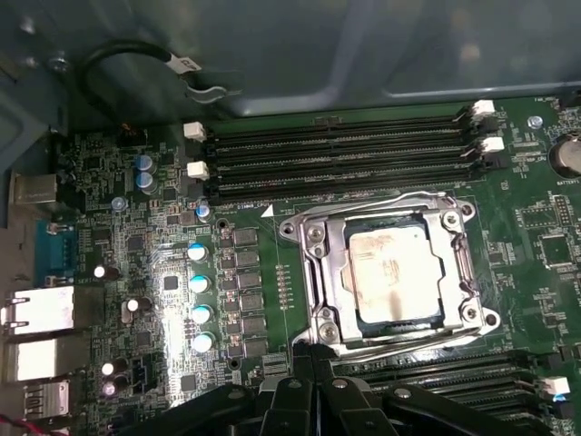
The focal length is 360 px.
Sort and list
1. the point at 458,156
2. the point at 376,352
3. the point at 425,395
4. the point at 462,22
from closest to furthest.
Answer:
the point at 425,395
the point at 462,22
the point at 376,352
the point at 458,156

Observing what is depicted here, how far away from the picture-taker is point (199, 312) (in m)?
0.162

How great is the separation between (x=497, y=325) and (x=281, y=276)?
110 mm

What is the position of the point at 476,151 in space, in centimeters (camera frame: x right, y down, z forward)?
(9.6, -3.6, 18.3)

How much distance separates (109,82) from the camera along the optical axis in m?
0.150

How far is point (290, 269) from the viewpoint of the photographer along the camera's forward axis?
0.579ft

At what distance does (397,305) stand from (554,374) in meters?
0.075

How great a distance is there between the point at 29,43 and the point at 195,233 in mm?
97

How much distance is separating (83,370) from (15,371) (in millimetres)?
29

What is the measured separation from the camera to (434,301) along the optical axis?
0.558 ft

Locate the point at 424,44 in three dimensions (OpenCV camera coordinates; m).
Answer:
(0.059, -0.077, 0.154)

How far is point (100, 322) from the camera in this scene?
16.5 cm

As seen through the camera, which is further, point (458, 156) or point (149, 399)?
point (458, 156)

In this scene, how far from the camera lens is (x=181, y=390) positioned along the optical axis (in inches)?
6.39

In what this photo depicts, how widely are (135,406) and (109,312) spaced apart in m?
0.044

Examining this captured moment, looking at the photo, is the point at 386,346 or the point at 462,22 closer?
the point at 462,22

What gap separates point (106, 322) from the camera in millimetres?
166

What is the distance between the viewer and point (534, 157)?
0.197m

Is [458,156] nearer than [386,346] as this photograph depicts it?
No

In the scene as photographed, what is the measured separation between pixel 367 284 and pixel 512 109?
5.30 inches

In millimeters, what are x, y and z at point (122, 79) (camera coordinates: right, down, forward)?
(-70, -60, 150)

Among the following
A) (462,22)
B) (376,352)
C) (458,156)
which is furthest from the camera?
(458,156)

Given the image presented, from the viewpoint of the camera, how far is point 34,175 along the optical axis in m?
0.165
